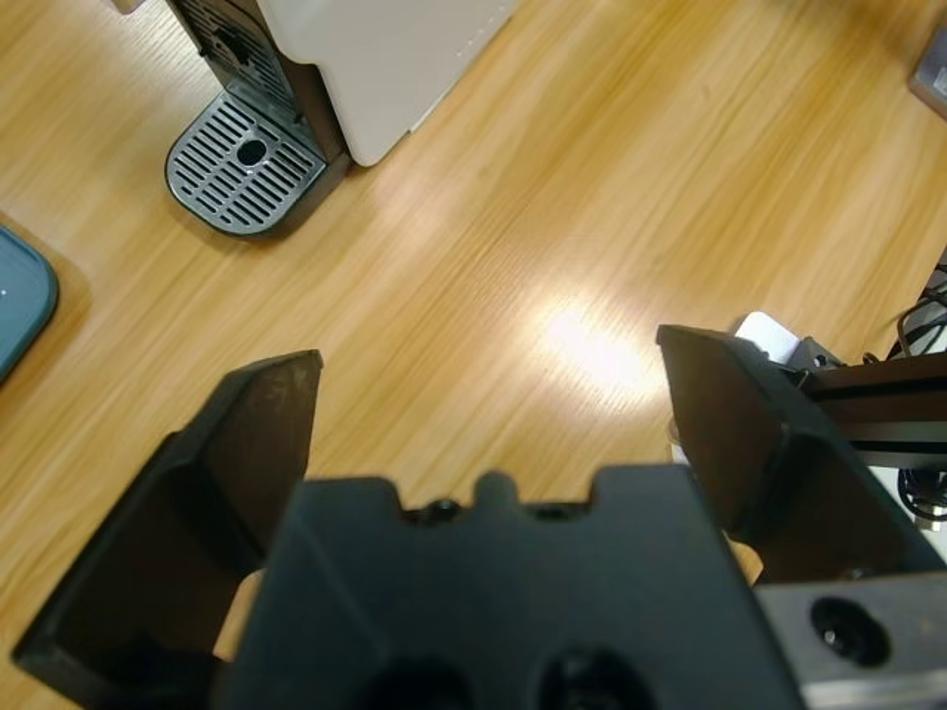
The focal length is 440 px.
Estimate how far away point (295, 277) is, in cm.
29.9
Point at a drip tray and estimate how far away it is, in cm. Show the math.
Location: (238, 170)
Edge pixels: (186, 132), (289, 209)
Size in the image = sqrt((289 - 186)^2 + (209 - 132)^2) = 129 px
Real size: about 8.4 cm
Depth = focal length * real size / size in the image = 440 * 8.4 / 129 = 28.7 cm
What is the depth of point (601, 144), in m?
0.327
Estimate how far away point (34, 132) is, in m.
0.292
